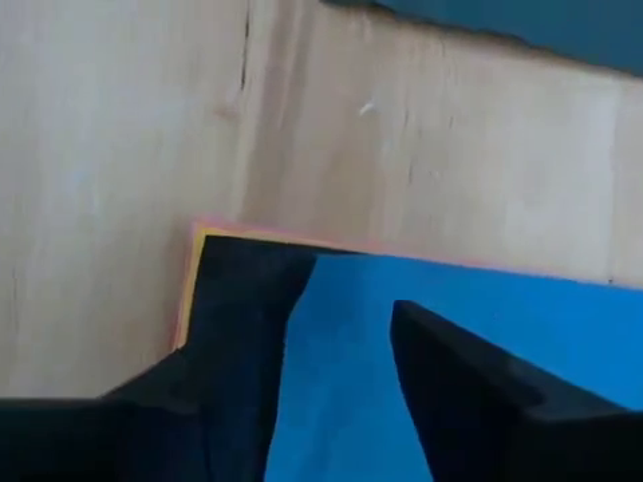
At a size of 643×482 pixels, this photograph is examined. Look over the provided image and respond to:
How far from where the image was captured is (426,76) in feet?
0.432

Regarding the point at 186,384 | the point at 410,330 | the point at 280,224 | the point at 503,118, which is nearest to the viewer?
the point at 186,384

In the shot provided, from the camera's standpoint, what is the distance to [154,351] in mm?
103

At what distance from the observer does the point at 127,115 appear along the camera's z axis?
103 mm

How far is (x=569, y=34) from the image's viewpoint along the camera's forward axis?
5.92 inches

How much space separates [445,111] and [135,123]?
8.8 cm

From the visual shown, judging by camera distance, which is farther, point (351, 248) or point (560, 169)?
point (560, 169)

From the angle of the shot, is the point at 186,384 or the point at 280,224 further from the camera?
the point at 280,224

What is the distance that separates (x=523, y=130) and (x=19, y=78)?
5.59 inches

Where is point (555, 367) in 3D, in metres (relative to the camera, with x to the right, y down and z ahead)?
(0.072, 0.039, 0.138)

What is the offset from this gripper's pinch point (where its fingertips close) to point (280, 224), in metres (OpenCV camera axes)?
(-0.013, -0.025, 0.005)

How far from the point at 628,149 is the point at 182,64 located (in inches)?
5.95

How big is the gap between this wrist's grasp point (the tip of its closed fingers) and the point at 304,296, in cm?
0.9

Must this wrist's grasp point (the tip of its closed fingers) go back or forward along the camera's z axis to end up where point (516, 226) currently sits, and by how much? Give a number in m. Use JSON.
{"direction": "forward", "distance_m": 0.030}

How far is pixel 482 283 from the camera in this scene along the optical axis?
13.1 cm

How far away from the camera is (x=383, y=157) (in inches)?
4.95

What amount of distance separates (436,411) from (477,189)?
0.076 m

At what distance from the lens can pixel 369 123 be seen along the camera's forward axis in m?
0.124

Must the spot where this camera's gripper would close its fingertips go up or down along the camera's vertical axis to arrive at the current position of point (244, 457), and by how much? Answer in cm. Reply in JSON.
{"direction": "down", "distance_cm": 2.1}

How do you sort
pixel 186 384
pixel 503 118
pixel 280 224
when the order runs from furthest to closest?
pixel 503 118 → pixel 280 224 → pixel 186 384

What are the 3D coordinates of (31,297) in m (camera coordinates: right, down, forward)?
(-0.066, 0.013, 0.094)

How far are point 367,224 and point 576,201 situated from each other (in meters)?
0.076

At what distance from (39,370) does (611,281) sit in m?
0.173

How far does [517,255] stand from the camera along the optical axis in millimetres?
140

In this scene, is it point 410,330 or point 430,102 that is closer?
point 410,330

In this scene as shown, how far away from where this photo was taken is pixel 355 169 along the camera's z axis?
123 millimetres

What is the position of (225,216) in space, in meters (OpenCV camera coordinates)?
(-0.025, -0.006, 0.110)
